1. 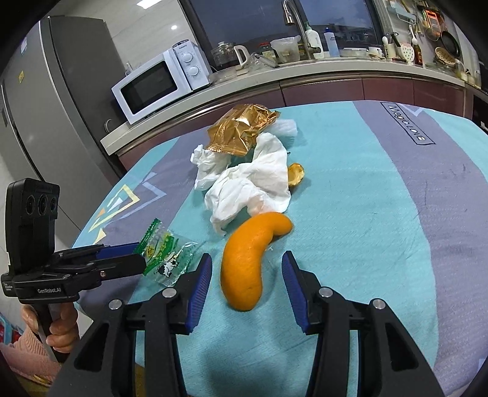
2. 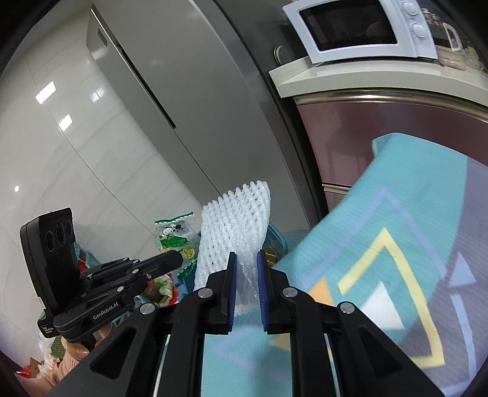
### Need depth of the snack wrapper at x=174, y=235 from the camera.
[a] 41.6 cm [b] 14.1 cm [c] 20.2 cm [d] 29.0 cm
[c] 20.2 cm

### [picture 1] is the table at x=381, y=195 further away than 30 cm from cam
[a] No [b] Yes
[a] No

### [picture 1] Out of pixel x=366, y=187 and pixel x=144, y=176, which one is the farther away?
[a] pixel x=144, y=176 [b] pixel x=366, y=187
[a] pixel x=144, y=176

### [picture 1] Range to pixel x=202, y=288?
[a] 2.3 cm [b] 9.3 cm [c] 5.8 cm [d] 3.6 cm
[b] 9.3 cm

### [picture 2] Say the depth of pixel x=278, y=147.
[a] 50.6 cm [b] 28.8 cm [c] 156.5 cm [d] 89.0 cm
[a] 50.6 cm

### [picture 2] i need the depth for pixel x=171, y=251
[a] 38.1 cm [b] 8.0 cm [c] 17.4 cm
[c] 17.4 cm

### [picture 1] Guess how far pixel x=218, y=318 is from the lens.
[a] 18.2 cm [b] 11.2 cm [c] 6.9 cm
[b] 11.2 cm

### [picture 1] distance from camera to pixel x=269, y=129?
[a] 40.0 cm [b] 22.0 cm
[b] 22.0 cm

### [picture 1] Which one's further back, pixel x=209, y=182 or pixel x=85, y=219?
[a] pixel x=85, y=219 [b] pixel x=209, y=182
[a] pixel x=85, y=219

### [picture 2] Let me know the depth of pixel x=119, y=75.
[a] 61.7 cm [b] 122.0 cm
[a] 61.7 cm

